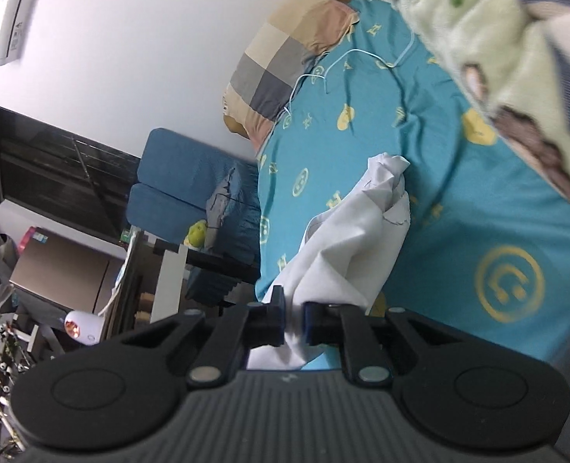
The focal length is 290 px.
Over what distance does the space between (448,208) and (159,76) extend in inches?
57.66

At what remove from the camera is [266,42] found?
1.01 metres

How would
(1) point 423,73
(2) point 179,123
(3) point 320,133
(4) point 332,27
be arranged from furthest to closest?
(2) point 179,123
(4) point 332,27
(3) point 320,133
(1) point 423,73

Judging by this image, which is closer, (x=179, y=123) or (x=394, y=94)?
(x=394, y=94)

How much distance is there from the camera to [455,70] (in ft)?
0.77

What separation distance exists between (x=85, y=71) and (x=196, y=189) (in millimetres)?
993

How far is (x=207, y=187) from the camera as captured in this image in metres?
1.63

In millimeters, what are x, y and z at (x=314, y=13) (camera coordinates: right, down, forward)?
(108, -838, 872)

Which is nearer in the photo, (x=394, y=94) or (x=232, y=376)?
(x=232, y=376)

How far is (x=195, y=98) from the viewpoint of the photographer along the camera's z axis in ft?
4.40

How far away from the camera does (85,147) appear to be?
148.3 cm

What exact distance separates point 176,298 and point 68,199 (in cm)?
164.4

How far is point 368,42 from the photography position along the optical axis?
2.113 feet

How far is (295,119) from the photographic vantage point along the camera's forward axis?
91.9 centimetres

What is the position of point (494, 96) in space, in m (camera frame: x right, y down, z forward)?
(0.177, -0.113, 0.175)

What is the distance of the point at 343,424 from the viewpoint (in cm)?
4.4

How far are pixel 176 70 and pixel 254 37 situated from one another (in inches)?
16.71

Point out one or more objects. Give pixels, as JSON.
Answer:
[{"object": "wall air conditioner", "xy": [8, 24]}]
